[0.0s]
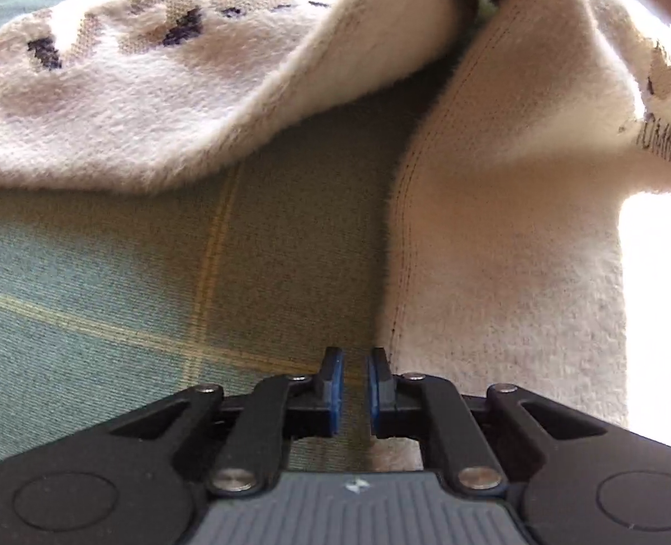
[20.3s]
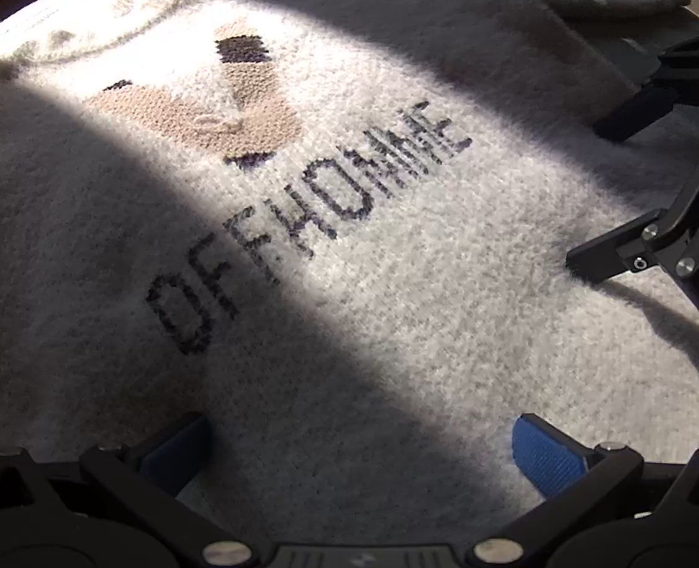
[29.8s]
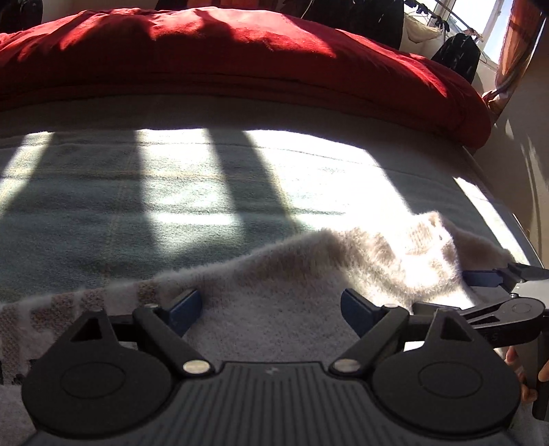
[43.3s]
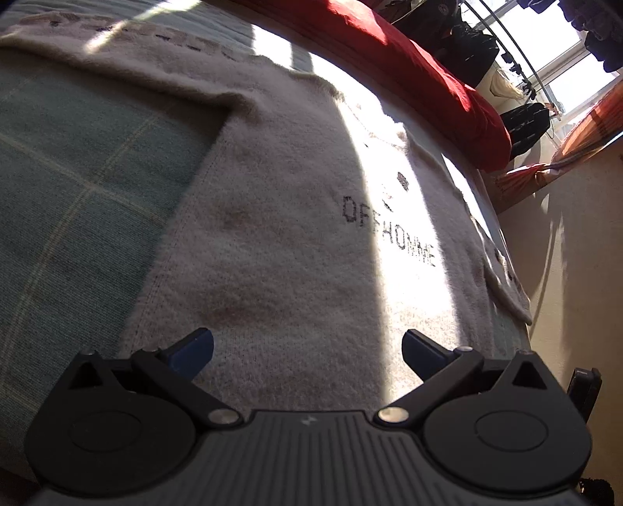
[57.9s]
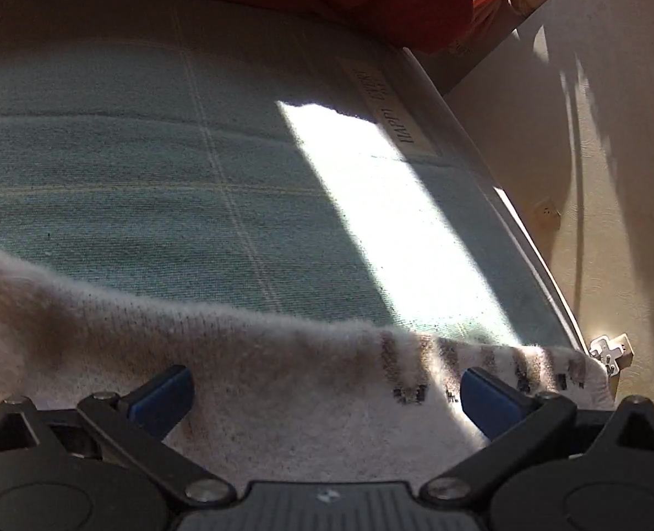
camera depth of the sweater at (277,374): 0.173 meters
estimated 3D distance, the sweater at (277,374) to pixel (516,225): 0.445 meters
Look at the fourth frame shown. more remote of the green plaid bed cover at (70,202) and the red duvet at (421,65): The red duvet
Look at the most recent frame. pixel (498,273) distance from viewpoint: 0.387 meters
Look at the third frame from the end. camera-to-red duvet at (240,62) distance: 0.346 meters
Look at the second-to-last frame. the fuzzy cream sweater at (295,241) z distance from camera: 0.225 meters
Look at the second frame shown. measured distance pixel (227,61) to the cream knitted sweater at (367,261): 0.145 meters
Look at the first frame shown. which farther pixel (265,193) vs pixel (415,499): Pixel (265,193)
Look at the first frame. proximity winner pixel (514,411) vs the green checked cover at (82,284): Pixel (514,411)
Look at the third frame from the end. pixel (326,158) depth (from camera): 0.309 meters
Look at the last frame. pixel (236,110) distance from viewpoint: 0.284 meters
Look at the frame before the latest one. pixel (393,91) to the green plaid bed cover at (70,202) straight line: 0.801 meters
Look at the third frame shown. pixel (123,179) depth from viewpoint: 0.214 meters
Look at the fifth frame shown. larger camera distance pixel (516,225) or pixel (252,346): Pixel (516,225)
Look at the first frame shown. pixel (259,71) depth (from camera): 0.177 meters
